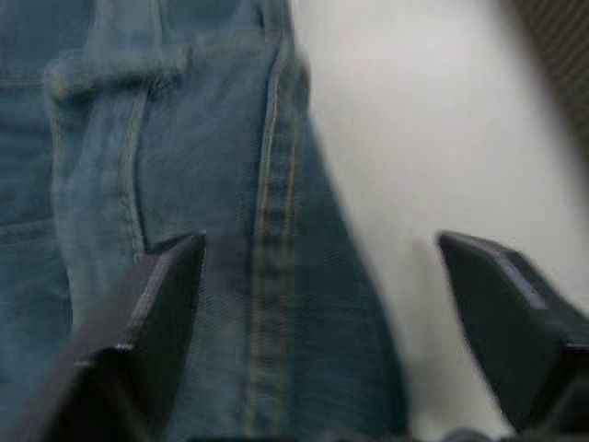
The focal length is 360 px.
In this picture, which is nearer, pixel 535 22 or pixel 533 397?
pixel 533 397

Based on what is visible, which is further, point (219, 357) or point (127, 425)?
point (219, 357)

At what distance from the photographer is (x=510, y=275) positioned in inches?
2.70

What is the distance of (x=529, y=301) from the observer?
0.06m

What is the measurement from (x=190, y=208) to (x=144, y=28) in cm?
8.0

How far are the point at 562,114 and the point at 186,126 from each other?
0.412 feet

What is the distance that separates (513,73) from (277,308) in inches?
4.67

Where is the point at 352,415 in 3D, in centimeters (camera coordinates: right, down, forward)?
(1.5, 4.9, 9.0)

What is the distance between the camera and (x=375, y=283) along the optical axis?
4.24 inches

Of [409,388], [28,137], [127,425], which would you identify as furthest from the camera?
[28,137]

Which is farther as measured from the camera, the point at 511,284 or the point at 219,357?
the point at 219,357

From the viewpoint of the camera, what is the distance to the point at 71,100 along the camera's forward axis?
0.13 meters

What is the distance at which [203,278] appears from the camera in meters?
0.10

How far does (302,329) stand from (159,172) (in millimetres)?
66

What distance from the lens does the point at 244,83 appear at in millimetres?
119

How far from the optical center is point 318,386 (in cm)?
9.5

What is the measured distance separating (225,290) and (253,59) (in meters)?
0.08

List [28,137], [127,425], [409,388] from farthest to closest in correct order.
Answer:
[28,137], [409,388], [127,425]

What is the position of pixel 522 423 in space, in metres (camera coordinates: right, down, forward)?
(0.041, 0.037, 0.065)

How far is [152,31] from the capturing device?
0.14 metres

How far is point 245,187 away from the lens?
0.356 ft

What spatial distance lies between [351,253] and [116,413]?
0.229 ft

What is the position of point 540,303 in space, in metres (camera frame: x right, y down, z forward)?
(0.042, 0.015, 0.062)
